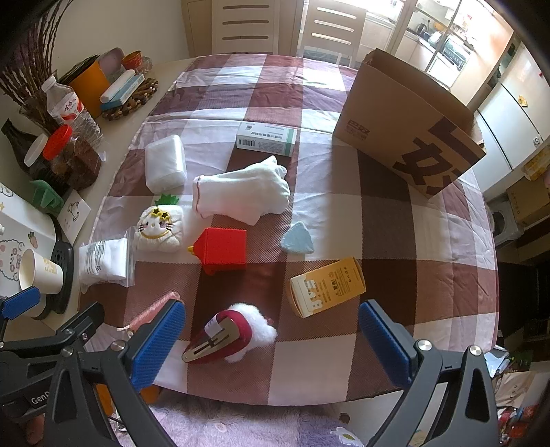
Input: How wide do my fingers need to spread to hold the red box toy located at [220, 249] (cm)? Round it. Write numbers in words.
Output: five centimetres
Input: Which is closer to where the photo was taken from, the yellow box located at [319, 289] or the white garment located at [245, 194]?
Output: the yellow box
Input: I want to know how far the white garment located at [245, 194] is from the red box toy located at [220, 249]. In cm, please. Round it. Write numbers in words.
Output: eight centimetres
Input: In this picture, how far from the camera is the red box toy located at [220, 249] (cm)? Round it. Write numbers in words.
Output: twenty-two centimetres
